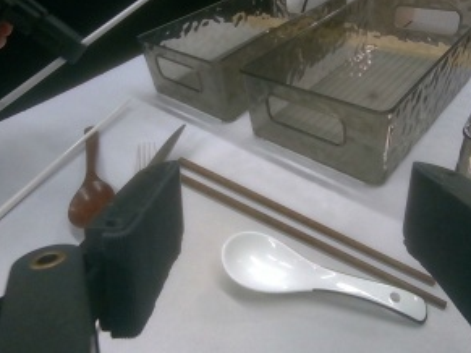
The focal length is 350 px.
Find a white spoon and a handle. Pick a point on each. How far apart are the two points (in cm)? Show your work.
White spoon: at (266, 267), depth ~ 24.8 cm
Handle: at (382, 293), depth ~ 21.7 cm
Gap across the image ~ 7.2 cm
Depth gap = 24.8 - 21.7 = 3.1 cm
Distance = sqrt(gap across the image**2 + depth gap**2) = sqrt(7.2**2 + 3.1**2) = 7.8 cm
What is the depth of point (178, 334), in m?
0.229
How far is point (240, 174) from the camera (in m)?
0.336
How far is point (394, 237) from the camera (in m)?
0.261
